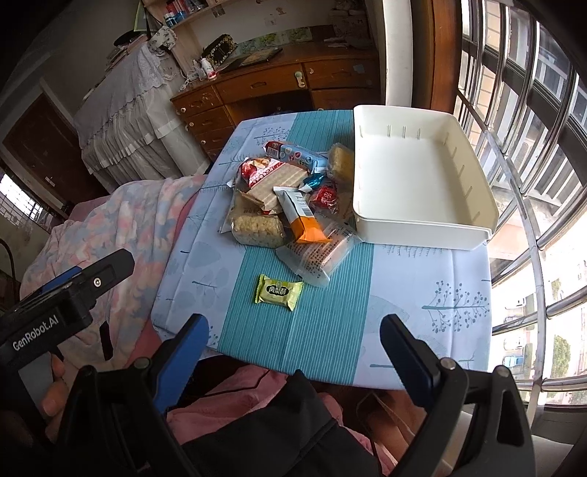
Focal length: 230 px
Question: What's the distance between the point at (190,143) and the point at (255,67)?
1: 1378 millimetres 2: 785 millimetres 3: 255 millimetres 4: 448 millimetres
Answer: 2

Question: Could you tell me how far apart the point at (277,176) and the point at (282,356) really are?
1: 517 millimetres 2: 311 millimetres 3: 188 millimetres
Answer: 2

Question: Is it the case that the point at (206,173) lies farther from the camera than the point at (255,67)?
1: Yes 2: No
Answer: 1

